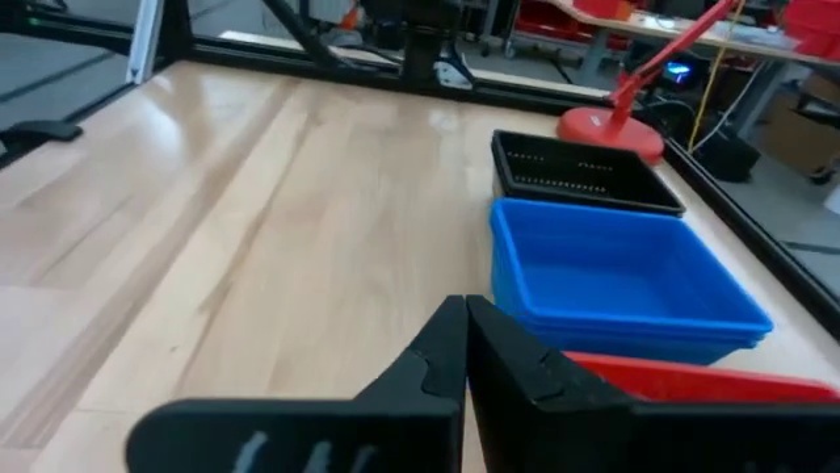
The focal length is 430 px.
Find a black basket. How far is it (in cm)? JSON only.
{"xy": [549, 170], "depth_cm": 44.0}
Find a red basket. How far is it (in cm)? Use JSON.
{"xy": [654, 380], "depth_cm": 21.4}
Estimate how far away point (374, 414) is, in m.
0.035
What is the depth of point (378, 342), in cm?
28.2
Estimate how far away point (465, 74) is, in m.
0.656
